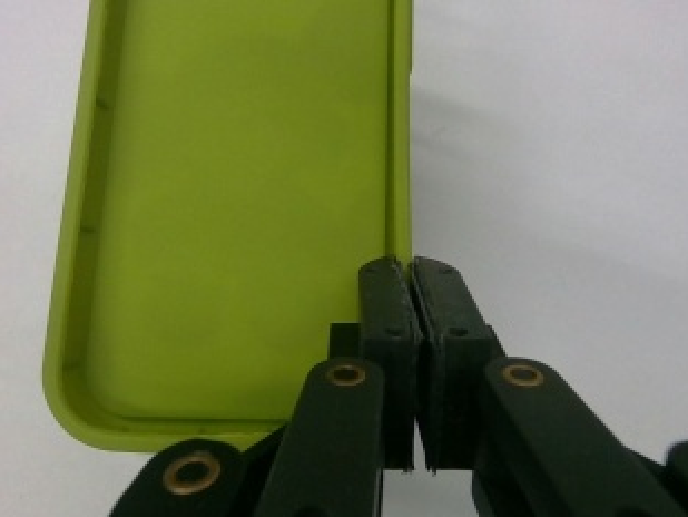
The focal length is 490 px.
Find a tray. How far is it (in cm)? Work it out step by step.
Pixel: (237, 194)
Edge pixels: (62, 222), (407, 226)
Apparent size = sqrt((407 - 62)^2 + (226 - 222)^2) = 345 px
Actual size ≈ 6.9 cm
Depth = focal length * actual size / apparent size = 490 * 6.9 / 345 = 9.8 cm
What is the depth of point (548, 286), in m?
0.168
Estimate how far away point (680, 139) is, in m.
0.184
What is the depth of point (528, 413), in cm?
6.0
